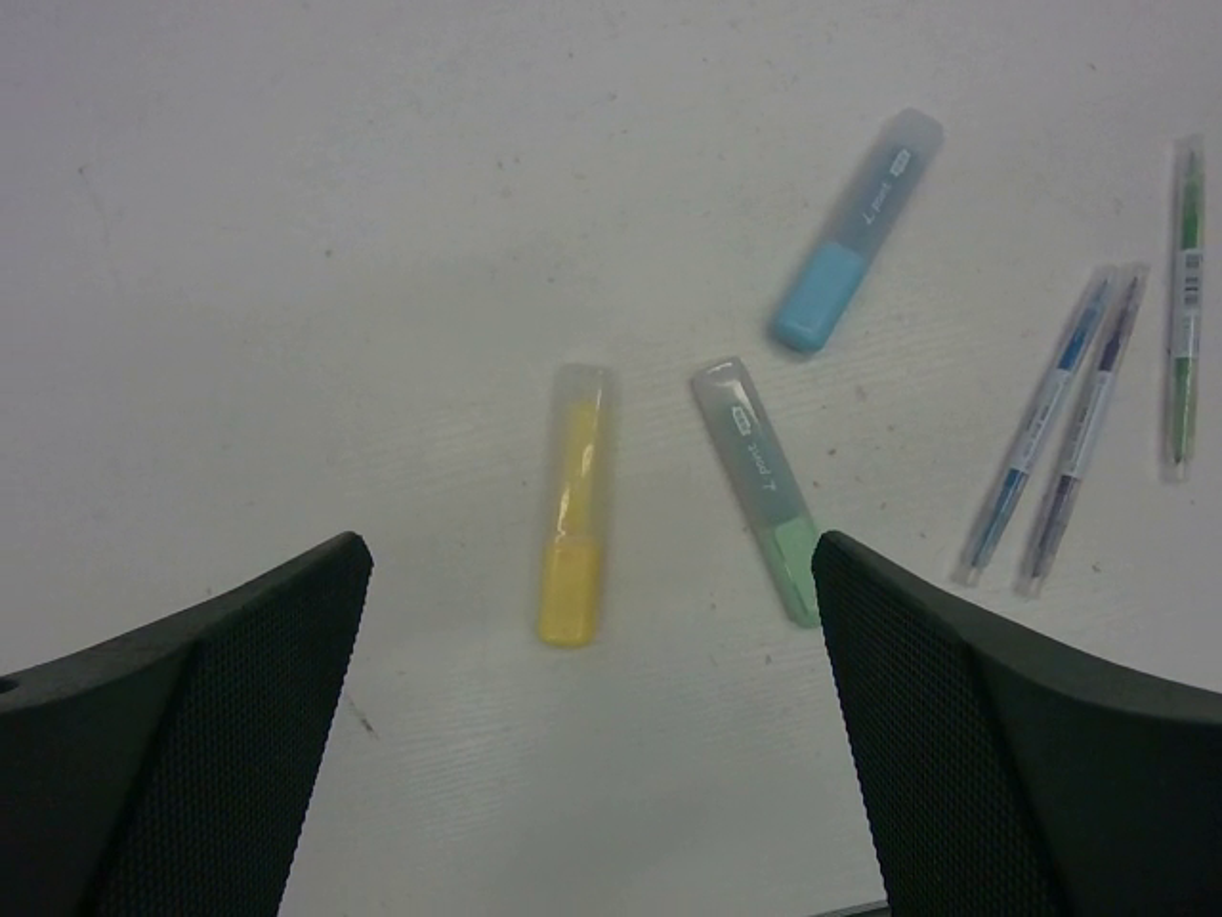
[request] Can the hand, opened 4 cm, get around the yellow marker seen at column 569, row 591? (Y/N)
[reply] Y.
[request] How much distance separates the camera from the green marker seen at column 1190, row 157? In centimeters, please. No need to be exact.
[reply] Close to 33 cm.
[request] How long is the yellow marker seen at column 569, row 591 from one end to the other? In centimeters, please. No need to be exact.
[reply] About 12 cm.
[request] Depth estimate for the yellow marker seen at column 569, row 591, please. In centimeters, please. No need to be exact.
[reply] It's 30 cm away.
[request] Can you tell whether the light-blue marker seen at column 854, row 234 is broader than 4 cm? (Y/N)
[reply] N.
[request] Need depth of the light-blue marker seen at column 854, row 234 from the camera. In centimeters, please. No need to be exact.
[reply] Estimated at 31 cm.
